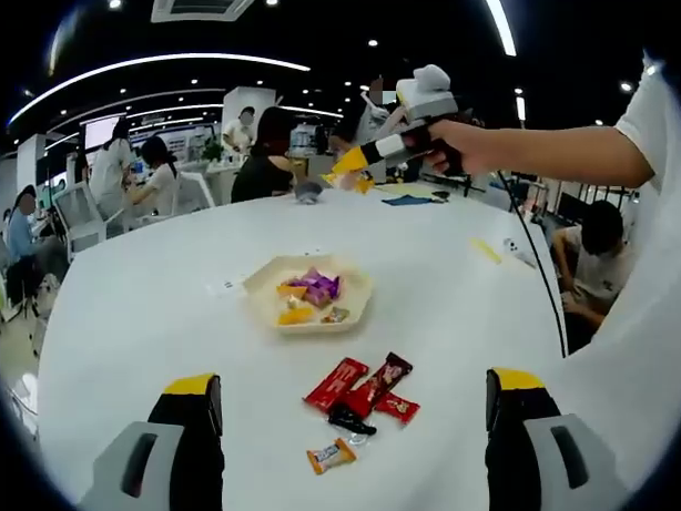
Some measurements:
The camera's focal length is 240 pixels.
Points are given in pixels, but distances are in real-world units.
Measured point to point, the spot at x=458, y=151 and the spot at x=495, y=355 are 0.301 m apart.
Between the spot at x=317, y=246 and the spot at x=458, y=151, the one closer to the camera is the spot at x=458, y=151.
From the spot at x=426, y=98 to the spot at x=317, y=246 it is 0.424 m.
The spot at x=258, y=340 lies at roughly 0.295 m from the camera.
